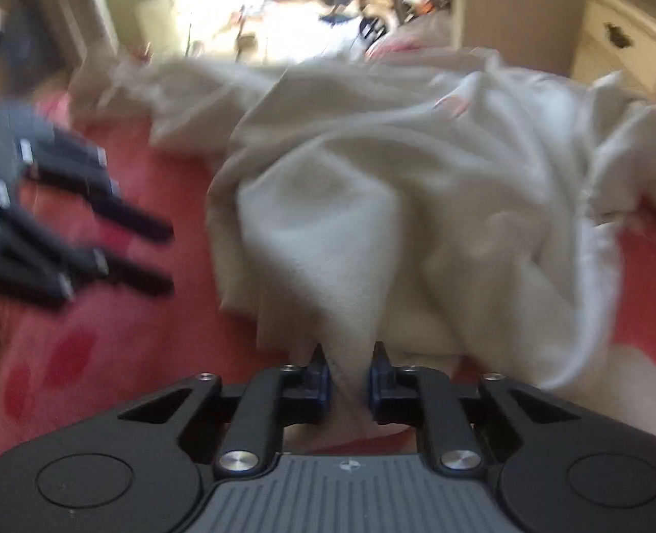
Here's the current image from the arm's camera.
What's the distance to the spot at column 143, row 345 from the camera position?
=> roughly 0.211 m
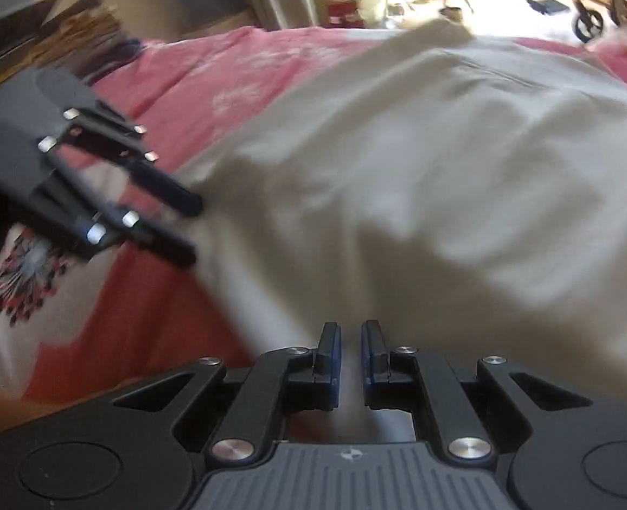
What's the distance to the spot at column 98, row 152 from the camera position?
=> roughly 0.235 m
